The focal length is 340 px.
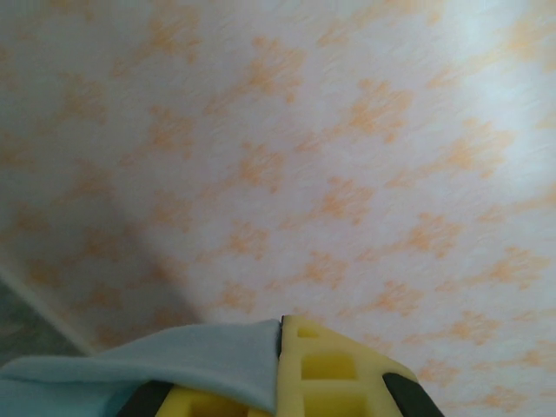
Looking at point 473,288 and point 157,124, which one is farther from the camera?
point 473,288

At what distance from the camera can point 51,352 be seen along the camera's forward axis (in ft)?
1.607

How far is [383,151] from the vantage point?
1.023ft

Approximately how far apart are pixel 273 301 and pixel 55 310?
1.111 feet

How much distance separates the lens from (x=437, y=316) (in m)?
0.399

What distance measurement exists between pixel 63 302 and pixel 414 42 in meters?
0.557

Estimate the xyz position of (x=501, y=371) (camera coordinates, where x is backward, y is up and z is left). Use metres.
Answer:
(-0.425, -0.203, -0.286)

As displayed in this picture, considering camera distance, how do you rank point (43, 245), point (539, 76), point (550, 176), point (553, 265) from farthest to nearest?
point (43, 245)
point (553, 265)
point (550, 176)
point (539, 76)

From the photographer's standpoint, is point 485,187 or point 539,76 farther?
point 485,187

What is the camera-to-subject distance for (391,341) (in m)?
0.433

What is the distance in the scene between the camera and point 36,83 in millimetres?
338

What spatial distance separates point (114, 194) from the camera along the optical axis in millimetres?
390

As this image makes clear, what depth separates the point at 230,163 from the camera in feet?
1.136

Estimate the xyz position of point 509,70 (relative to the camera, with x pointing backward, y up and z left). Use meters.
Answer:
(-0.262, 0.107, -0.183)

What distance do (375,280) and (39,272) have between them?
45.7cm

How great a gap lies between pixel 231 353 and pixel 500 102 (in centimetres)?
30.3

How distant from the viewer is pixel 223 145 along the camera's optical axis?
0.337 meters

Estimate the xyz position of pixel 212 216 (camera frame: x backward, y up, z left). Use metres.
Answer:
(-0.384, -0.008, 0.069)

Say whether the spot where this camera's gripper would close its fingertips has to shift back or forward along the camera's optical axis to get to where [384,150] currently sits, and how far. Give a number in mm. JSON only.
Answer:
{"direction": "forward", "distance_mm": 218}

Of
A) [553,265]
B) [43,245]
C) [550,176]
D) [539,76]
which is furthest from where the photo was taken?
[43,245]

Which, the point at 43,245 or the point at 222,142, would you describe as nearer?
the point at 222,142

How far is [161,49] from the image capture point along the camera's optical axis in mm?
300

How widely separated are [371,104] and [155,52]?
0.196 m

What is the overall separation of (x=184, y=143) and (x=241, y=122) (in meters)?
0.065

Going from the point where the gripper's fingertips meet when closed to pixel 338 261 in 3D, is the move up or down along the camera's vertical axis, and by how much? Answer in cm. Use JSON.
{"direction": "down", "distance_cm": 2.4}

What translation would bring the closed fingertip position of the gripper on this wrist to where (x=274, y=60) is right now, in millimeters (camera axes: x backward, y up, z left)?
(-195, 161, 1)

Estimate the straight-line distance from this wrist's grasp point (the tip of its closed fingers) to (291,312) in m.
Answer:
0.359
